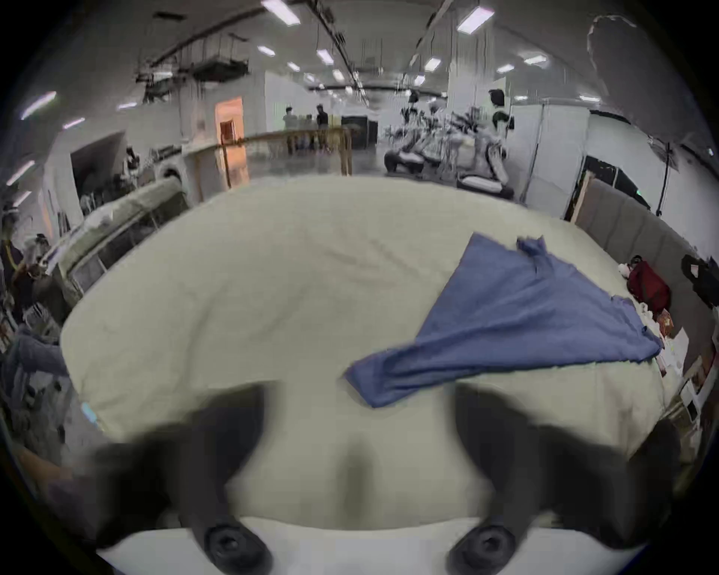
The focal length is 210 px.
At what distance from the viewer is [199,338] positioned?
216mm

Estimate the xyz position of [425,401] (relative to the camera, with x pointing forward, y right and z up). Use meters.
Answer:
(0.177, 0.061, -0.106)

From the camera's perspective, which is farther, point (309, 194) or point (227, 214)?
point (309, 194)

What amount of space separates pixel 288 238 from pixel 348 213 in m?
0.185

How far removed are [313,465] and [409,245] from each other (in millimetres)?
381

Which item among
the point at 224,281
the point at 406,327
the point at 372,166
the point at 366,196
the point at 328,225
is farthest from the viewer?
the point at 372,166

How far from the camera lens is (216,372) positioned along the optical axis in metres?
0.185

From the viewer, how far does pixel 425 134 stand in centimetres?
378.0

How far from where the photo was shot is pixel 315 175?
0.960 metres

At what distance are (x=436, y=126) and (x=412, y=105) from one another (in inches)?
34.04

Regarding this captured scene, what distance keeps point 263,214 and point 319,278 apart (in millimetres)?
356

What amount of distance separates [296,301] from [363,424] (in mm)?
176

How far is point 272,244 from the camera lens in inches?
15.61

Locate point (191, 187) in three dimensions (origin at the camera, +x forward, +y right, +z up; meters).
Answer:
(1.653, -1.815, 1.084)

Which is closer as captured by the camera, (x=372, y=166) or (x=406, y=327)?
(x=406, y=327)

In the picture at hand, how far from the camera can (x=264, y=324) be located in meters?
0.242

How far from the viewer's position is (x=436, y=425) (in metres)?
0.157

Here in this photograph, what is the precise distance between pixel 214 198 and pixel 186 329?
2.626 ft

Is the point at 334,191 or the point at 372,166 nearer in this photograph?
the point at 334,191

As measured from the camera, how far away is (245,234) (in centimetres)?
44.0

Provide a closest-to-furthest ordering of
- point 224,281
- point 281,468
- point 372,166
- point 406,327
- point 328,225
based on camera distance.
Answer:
point 281,468, point 406,327, point 224,281, point 328,225, point 372,166

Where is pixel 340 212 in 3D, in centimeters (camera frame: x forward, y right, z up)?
(52.9, -4.9, 19.6)

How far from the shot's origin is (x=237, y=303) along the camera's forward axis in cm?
26.7
